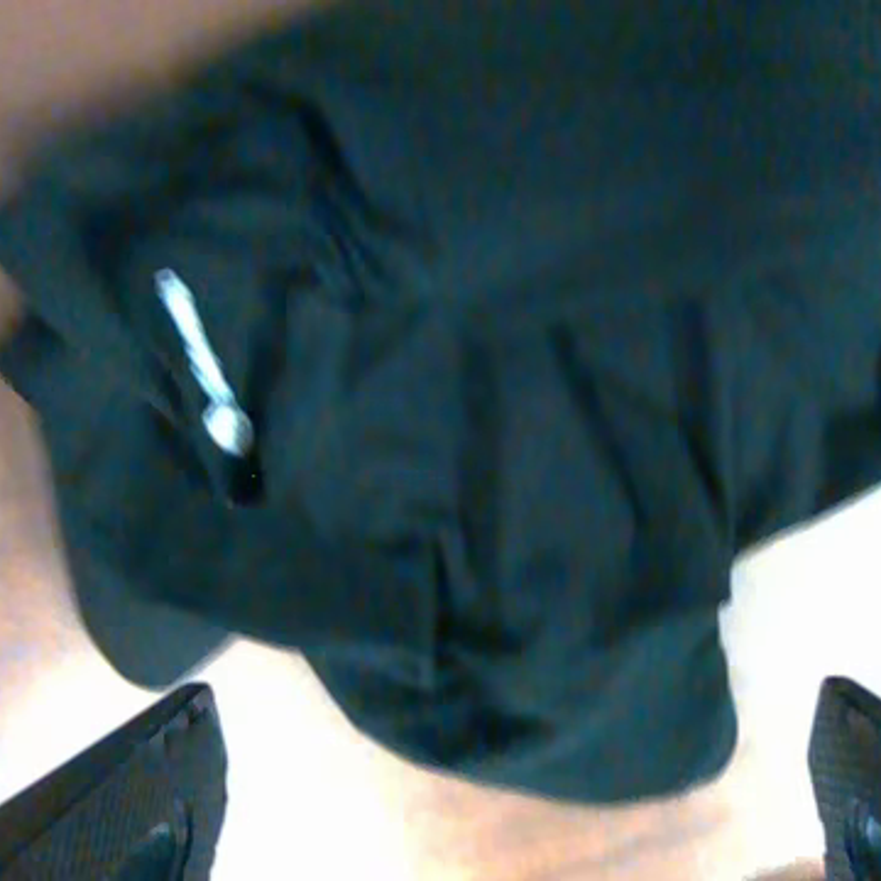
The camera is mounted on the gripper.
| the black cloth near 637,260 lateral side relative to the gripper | right |
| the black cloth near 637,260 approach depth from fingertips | 278 millimeters |
